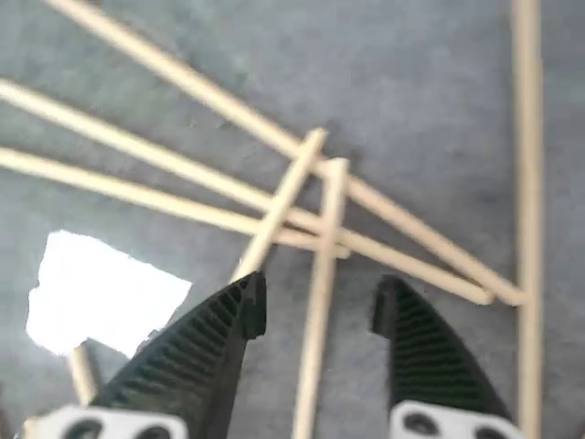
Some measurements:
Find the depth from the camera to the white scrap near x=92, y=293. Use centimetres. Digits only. 15.8
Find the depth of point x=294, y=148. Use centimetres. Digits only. 14.8
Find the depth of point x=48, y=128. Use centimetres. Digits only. 15.4
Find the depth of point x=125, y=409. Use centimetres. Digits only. 7.7
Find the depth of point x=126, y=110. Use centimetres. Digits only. 15.2
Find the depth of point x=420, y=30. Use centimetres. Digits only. 14.7
